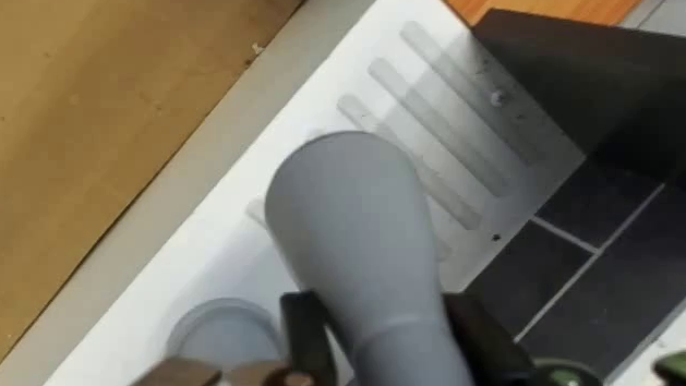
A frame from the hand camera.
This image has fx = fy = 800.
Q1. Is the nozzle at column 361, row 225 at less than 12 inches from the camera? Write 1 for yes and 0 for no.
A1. 1

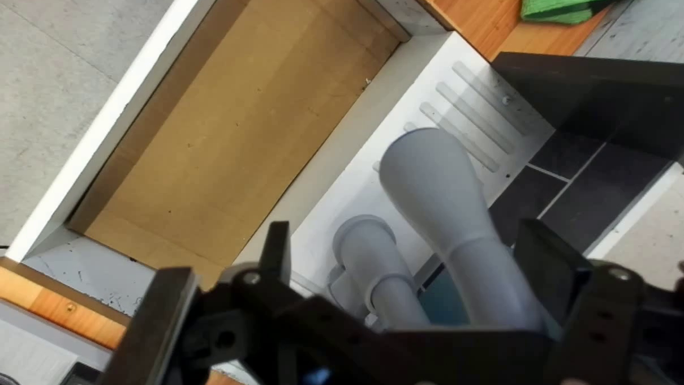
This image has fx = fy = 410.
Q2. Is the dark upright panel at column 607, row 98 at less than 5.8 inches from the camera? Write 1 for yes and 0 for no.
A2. 0

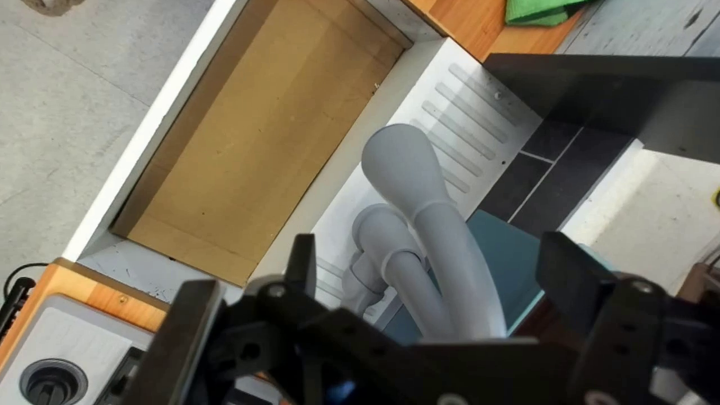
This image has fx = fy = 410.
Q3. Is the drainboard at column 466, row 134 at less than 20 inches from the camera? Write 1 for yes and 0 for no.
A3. 1

